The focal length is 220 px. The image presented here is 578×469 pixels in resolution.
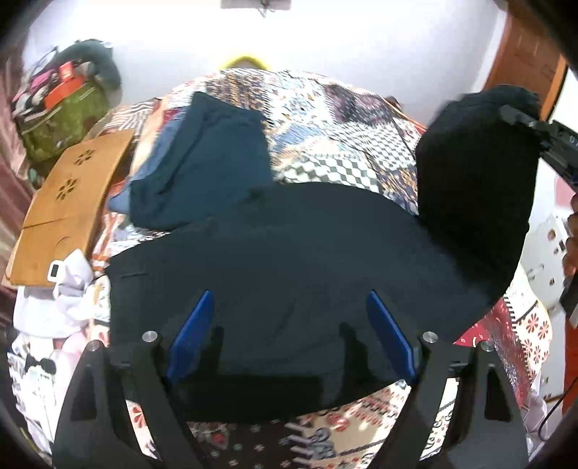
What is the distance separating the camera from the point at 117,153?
43.6 cm

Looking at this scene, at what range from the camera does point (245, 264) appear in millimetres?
203

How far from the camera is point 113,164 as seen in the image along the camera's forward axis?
0.413 metres

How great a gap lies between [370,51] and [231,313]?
5.711ft

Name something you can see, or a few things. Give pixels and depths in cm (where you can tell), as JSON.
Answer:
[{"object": "wooden lap table", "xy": [68, 202]}, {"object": "green bag", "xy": [61, 123]}, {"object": "folded dark teal garment", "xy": [202, 162], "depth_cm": 36.7}]

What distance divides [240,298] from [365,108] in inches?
25.99

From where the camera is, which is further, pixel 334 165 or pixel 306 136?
pixel 306 136

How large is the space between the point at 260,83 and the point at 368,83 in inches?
48.00

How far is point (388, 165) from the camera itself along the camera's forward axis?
1.543 feet

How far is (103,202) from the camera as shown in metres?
0.365

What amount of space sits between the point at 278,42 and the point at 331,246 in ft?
4.718

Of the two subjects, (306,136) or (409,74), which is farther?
(409,74)

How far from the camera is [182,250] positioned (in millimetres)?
234

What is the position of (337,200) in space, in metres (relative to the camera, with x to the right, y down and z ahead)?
(0.056, -0.038, 0.254)

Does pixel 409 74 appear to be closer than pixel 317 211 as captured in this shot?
No

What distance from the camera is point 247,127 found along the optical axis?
1.461 feet

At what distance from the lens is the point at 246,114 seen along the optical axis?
1.493ft

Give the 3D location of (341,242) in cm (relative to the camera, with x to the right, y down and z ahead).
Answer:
(5.0, 0.9, 21.1)
